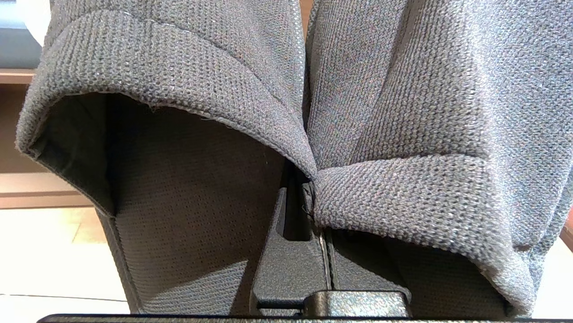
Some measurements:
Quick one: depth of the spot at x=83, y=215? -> approximately 83.9 centimetres
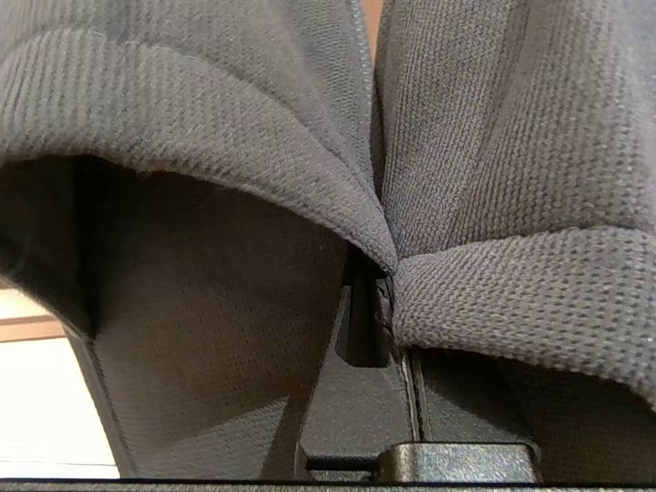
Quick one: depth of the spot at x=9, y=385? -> approximately 81.8 centimetres
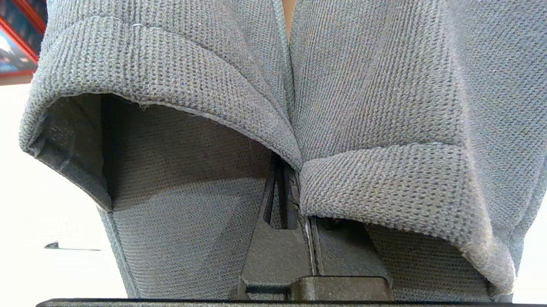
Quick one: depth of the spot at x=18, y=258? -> approximately 57.8 centimetres
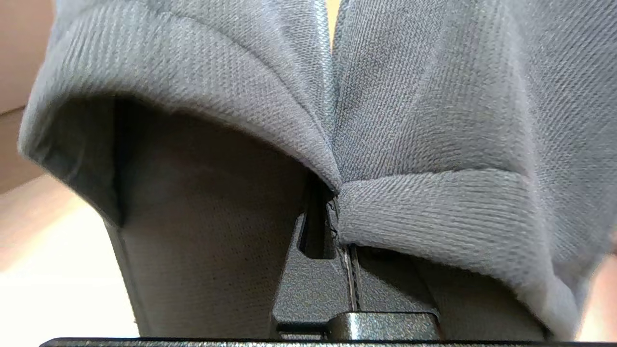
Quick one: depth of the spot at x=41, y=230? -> approximately 82.5 centimetres
